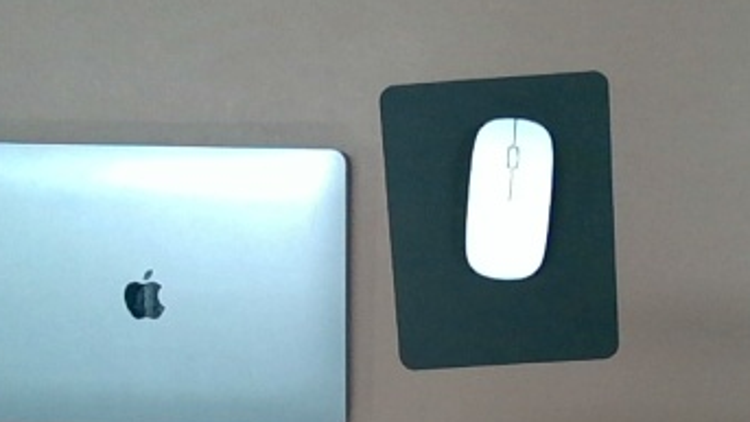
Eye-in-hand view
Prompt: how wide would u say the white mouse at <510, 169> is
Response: 0.06m

